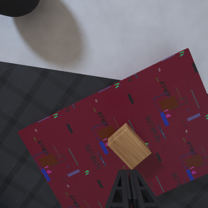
Prompt: Work out how far the block at (128,146) is from the camera's viewpoint.
1: 39 centimetres
2: 19 centimetres
3: 5 centimetres
4: 10 centimetres
Response: 2

Prompt: Using depth, how far is the block at (128,146) from the book at (154,115)?
1: 5 centimetres
2: 10 centimetres
3: 1 centimetre
4: 3 centimetres
Response: 1

Prompt: Tell me the distance from the viewpoint to pixel (41,15).
1: 22 centimetres
2: 45 centimetres
Response: 1

Prompt: From this vantage point, how far off is the book at (154,115)?
1: 40 centimetres
2: 21 centimetres
Response: 2

Prompt: Camera-to-pixel (205,207) range?
1: 43 centimetres
2: 75 centimetres
3: 25 centimetres
4: 14 centimetres
Response: 3

Prompt: the depth at pixel (124,39)?
1: 44 centimetres
2: 22 centimetres
Response: 2

Prompt: What's the range from the camera to pixel (161,163)?
1: 22 centimetres
2: 14 centimetres
Response: 1

Prompt: Tell me the distance from the camera to pixel (194,160).
1: 22 centimetres
2: 32 centimetres
3: 46 centimetres
Response: 1

